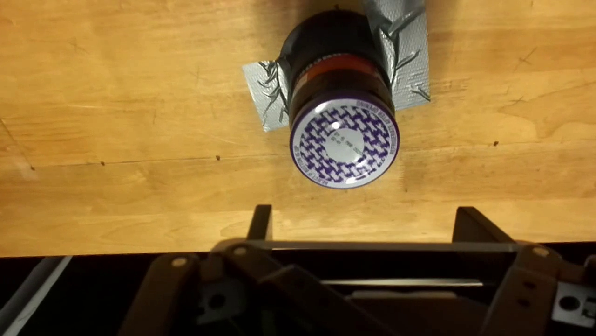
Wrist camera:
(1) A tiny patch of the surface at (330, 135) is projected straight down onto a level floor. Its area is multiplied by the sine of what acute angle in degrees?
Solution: 89
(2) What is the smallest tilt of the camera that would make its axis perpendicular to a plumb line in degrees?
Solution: 55
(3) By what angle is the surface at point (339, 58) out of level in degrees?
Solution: 86
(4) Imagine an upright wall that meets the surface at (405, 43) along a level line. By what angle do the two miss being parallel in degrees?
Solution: 88
